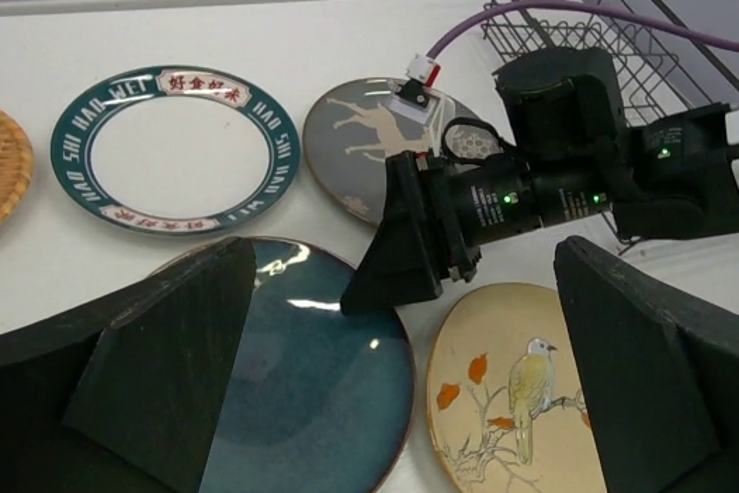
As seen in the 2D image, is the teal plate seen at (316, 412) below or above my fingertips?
The teal plate seen at (316, 412) appears below the fingertips in the 2D image.
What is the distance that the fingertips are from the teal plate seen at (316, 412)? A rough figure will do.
Right now, the teal plate seen at (316, 412) is 279 millimeters from the gripper tips.
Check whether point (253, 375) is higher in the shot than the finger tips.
No.
